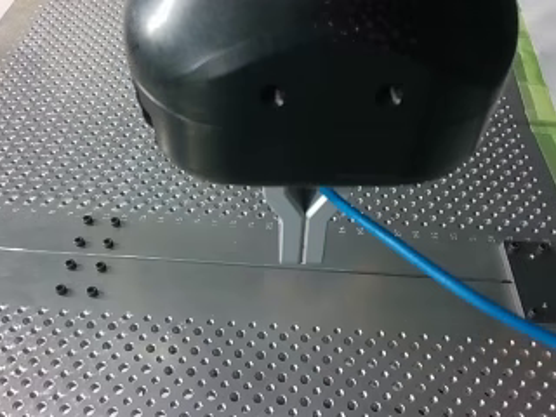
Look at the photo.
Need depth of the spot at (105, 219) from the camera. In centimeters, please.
57.2
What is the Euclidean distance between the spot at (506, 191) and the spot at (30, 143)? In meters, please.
0.577
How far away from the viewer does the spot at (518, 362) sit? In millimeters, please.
482
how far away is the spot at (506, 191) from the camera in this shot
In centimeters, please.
62.6
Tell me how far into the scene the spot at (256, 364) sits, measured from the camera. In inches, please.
18.4
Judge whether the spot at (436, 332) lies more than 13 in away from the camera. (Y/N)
Y
